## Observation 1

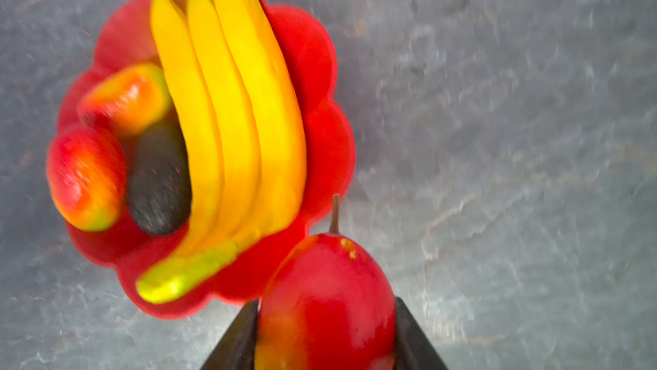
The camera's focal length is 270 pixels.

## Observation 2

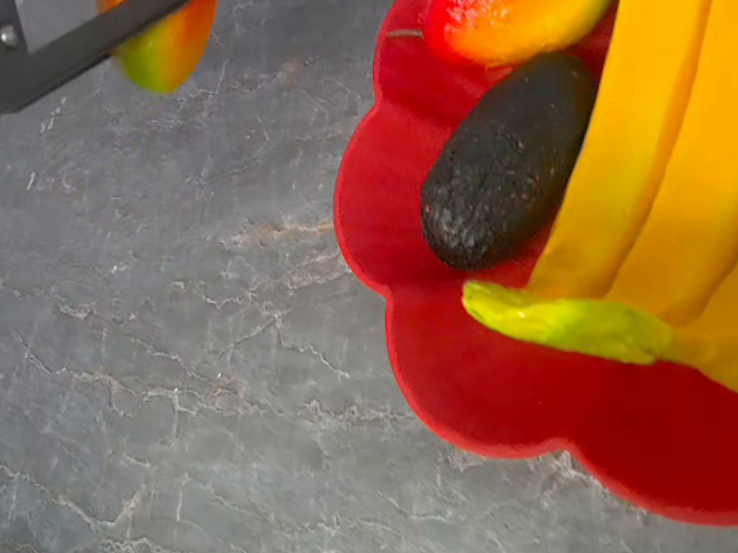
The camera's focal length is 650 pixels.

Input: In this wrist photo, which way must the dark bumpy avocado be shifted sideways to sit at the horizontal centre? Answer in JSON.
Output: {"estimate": "left"}
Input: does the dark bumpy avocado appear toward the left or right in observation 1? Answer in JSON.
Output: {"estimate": "left"}
